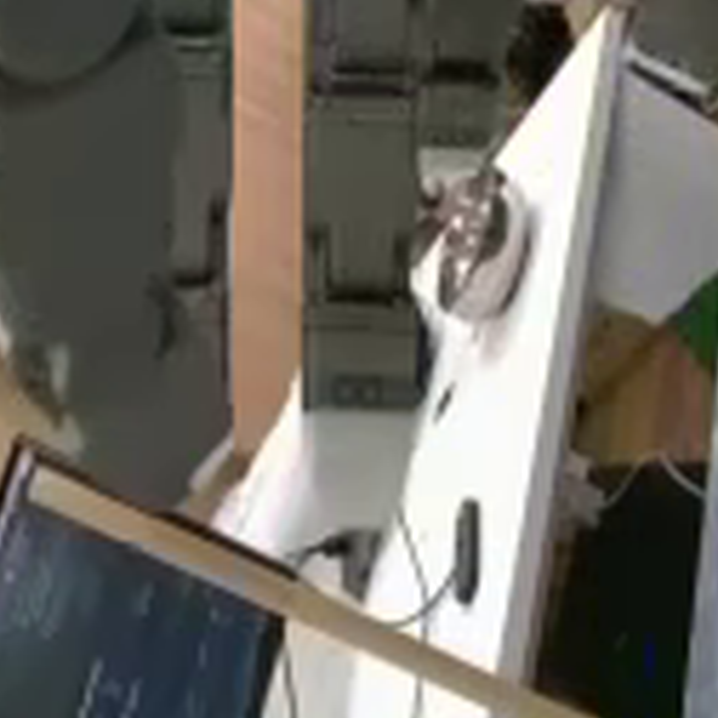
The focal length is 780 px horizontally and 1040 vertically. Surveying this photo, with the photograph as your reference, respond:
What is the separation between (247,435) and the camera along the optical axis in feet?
8.073

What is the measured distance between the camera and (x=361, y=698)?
0.767m

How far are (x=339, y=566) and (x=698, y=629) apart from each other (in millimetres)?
768

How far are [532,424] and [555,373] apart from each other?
0.107ft

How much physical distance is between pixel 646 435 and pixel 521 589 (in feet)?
4.656

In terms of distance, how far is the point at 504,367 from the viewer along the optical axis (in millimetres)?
654

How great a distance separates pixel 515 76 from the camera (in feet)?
10.054

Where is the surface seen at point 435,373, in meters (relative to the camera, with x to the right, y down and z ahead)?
(0.081, 0.010, 0.840)

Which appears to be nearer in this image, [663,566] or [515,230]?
[515,230]

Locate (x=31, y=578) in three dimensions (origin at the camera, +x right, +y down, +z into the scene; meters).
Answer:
(-0.340, 0.170, 0.813)

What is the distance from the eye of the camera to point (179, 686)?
2.644 ft

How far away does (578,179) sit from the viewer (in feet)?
2.003

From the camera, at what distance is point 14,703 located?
0.794m

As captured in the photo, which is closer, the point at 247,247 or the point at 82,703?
the point at 82,703

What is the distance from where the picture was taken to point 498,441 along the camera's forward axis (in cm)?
62.0

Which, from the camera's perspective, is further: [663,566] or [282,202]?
[282,202]

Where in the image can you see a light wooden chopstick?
[453, 675]

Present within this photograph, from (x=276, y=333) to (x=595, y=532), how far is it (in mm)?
1702
